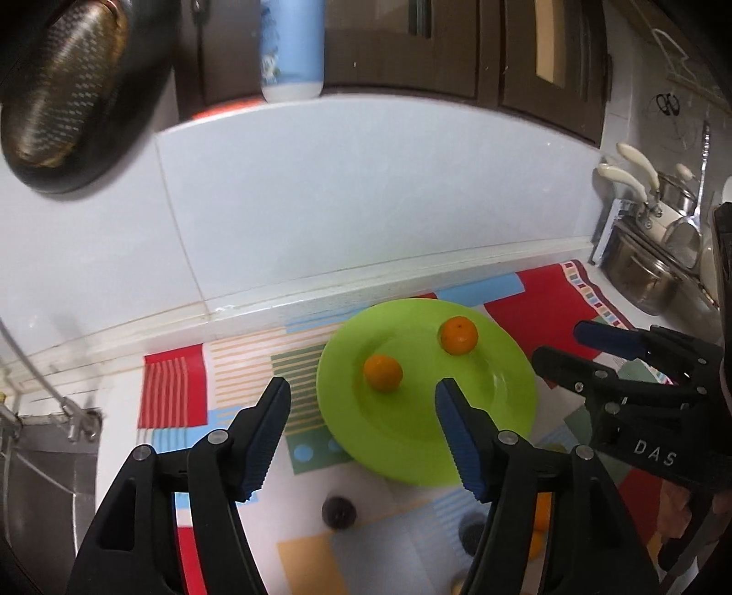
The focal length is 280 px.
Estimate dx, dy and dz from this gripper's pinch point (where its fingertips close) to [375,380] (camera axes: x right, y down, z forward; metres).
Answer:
(0.011, 0.028, 0.116)

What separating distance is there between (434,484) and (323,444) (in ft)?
0.326

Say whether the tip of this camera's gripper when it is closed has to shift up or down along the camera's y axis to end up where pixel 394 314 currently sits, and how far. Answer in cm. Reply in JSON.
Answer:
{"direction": "up", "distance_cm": 3.1}

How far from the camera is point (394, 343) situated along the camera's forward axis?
29.8cm

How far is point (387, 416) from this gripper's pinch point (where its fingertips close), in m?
0.125

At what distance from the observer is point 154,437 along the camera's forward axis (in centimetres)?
19.9

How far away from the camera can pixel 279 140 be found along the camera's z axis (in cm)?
20.0

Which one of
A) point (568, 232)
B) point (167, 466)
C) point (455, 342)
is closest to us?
point (167, 466)

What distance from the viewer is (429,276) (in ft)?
1.114

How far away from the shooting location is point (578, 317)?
0.338 m

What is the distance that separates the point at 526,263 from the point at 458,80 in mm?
292

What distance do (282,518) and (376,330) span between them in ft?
0.688

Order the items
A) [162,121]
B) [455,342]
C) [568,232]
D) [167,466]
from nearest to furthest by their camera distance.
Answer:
[167,466] → [162,121] → [455,342] → [568,232]

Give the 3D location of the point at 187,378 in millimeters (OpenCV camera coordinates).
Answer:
(-192, 74, 258)

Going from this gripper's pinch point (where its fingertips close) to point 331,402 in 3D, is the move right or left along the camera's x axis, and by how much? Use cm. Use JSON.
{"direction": "left", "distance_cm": 2.7}

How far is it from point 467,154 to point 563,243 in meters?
0.304

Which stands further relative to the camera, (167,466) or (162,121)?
(162,121)

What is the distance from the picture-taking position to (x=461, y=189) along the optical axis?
0.290 meters

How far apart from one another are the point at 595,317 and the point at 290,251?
1.508ft

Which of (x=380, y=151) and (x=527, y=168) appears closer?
(x=380, y=151)

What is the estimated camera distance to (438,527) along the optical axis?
0.537 ft

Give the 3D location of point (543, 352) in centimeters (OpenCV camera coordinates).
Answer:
(9.8, 2.3, 12.9)

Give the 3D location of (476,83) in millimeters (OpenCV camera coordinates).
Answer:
(151, -303, 260)

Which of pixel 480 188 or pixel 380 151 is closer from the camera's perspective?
pixel 380 151

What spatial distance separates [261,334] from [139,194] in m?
0.199

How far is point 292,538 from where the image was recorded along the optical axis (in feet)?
0.513

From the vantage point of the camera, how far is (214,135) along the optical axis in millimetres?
176
